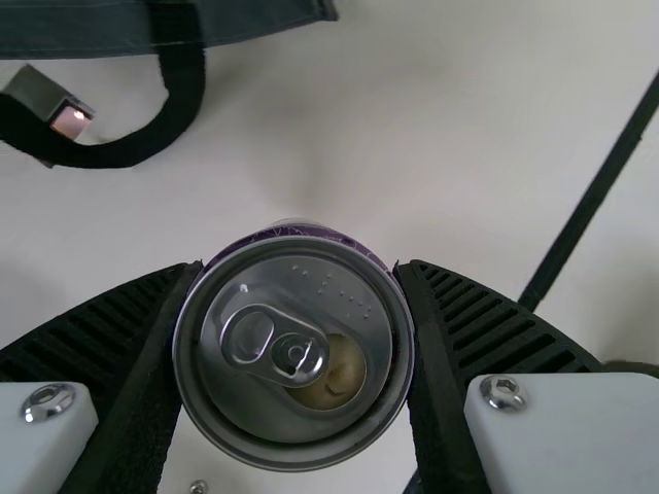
Need the closer of the surface at (x=406, y=322) and the surface at (x=42, y=86) to the camera. Answer: The surface at (x=406, y=322).
In terms of depth, which comes first from the camera: the surface at (x=393, y=373) or the surface at (x=483, y=153)? Answer: The surface at (x=393, y=373).
What is the depth value of the surface at (x=201, y=360)? Answer: 9.5 cm.
What is the distance between the camera and the surface at (x=590, y=175)? Answer: 36.1 cm.
